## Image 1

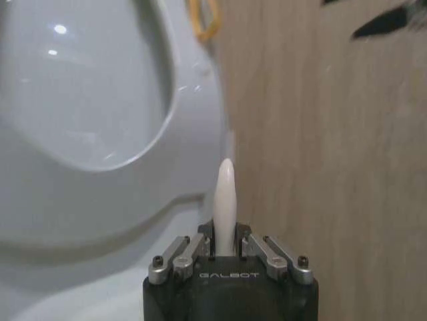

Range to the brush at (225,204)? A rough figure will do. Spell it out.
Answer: seven inches
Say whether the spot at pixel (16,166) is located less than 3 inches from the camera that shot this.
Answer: nope
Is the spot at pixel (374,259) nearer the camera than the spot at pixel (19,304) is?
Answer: nope
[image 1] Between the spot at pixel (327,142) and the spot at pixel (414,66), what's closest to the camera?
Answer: the spot at pixel (414,66)
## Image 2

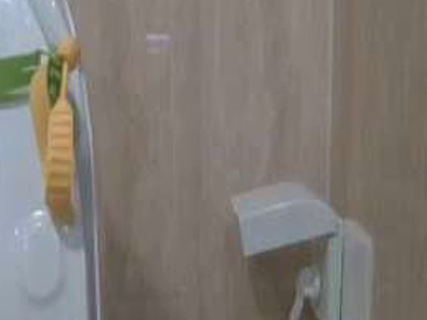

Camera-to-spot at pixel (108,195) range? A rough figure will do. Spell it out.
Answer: twenty-eight inches
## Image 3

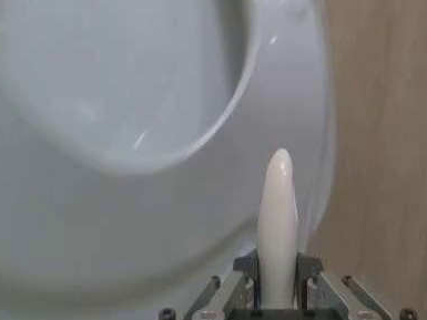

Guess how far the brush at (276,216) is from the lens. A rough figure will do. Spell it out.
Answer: seven inches
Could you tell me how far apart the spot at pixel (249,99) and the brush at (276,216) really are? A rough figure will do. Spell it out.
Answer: five inches
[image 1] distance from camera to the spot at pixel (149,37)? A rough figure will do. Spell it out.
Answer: fourteen inches
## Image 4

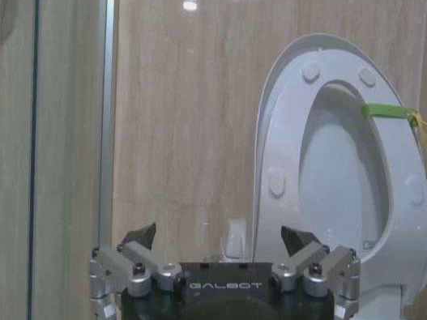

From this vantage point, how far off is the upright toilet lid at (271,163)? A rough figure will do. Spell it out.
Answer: twenty-two inches
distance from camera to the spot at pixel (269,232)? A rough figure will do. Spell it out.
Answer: twenty-one inches
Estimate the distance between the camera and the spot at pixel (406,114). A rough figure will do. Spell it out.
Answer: twenty-three inches
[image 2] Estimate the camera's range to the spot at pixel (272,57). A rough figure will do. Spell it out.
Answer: twenty-nine inches
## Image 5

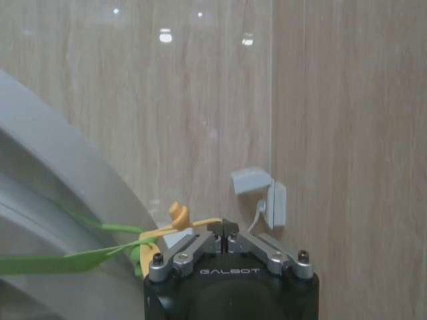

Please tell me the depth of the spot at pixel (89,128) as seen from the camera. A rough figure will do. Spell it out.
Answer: twenty-six inches
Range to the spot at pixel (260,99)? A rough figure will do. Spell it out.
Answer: twenty-seven inches
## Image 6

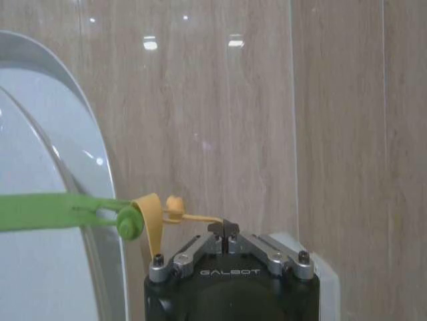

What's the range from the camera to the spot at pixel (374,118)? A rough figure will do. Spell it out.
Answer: thirteen inches
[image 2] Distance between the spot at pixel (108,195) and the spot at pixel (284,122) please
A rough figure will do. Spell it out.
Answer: ten inches
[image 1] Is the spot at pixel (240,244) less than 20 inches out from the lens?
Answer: yep
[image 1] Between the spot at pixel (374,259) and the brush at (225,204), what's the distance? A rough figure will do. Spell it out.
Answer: eighteen inches
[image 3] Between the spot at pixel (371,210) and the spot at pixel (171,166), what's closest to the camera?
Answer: the spot at pixel (171,166)
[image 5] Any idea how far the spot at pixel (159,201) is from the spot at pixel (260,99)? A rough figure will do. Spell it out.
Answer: sixteen inches
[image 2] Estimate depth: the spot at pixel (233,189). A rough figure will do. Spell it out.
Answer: twenty-nine inches
